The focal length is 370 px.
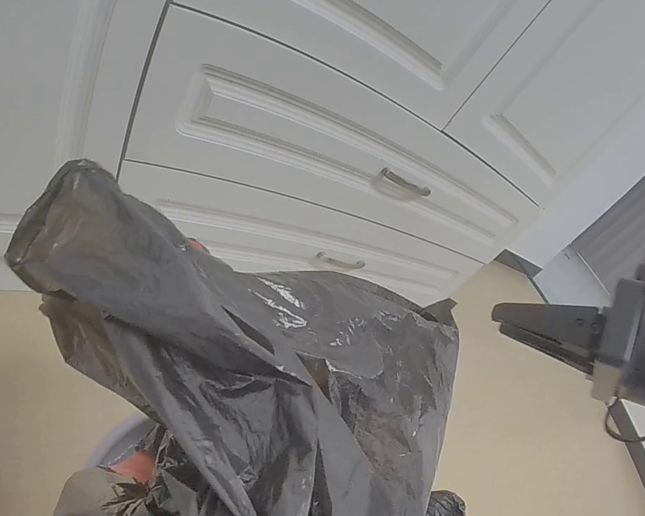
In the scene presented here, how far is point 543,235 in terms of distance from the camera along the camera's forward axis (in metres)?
2.065

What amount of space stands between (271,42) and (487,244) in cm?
63.3

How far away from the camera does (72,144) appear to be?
14.69 inches

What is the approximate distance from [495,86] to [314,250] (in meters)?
0.390

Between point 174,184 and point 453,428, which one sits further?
point 453,428

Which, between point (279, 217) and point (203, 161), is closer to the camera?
point (203, 161)

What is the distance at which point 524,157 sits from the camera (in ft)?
2.147

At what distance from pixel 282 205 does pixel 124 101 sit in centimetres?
26.4

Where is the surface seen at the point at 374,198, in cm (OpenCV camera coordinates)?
(8.4, -9.8, 61.4)

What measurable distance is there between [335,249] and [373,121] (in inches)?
9.71

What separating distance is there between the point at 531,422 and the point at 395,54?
1.154 metres

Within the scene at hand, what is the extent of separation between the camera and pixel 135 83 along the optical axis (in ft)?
1.187

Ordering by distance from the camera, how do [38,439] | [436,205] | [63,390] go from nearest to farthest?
1. [38,439]
2. [63,390]
3. [436,205]

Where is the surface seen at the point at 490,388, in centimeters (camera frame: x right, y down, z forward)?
(53.4, 37.6, 104.6)

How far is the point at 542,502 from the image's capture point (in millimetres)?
801

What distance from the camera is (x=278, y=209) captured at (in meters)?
0.565

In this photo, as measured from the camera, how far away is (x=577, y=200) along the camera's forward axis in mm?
1895

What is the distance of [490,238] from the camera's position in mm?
809

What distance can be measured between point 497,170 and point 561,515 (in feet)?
3.232

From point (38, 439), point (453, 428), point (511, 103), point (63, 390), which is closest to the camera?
point (38, 439)

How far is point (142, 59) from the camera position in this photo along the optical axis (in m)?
0.348

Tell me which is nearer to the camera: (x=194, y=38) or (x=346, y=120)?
(x=194, y=38)

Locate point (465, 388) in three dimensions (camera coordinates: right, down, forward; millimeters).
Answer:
(411, 345, 960)
